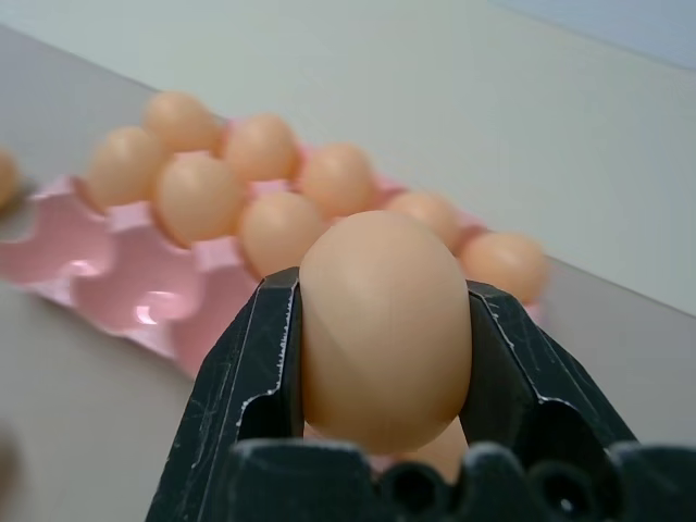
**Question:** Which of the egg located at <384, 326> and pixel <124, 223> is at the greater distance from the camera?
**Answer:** Probably pixel <124, 223>.

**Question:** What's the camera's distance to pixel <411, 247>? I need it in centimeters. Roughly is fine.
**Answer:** 8 centimeters, roughly.

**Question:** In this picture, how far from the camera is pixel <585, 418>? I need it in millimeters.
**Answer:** 61 millimeters.

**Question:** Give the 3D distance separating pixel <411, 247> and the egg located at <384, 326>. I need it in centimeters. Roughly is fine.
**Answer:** Around 2 centimeters, point to point.

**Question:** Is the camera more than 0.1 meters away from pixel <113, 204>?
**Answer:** Yes

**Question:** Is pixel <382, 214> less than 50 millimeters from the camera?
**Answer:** No

